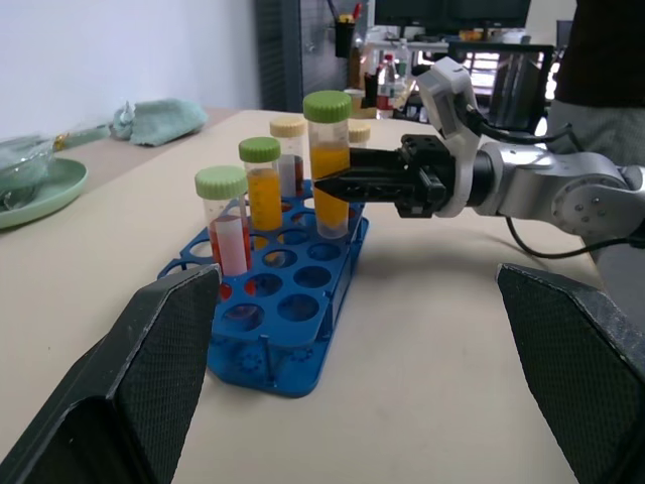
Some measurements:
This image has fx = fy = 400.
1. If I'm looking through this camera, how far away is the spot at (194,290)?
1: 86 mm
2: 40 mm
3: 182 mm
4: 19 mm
1
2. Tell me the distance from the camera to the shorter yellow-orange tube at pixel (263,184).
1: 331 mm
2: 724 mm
1
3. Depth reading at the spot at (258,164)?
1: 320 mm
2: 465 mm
1
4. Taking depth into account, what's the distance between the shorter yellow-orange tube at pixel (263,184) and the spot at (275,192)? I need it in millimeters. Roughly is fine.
14 mm.
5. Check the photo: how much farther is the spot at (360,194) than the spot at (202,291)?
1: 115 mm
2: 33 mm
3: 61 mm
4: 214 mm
4
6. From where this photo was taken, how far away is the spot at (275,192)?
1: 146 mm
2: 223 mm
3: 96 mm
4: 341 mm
4
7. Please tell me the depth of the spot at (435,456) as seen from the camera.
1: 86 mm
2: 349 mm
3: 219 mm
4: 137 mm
3
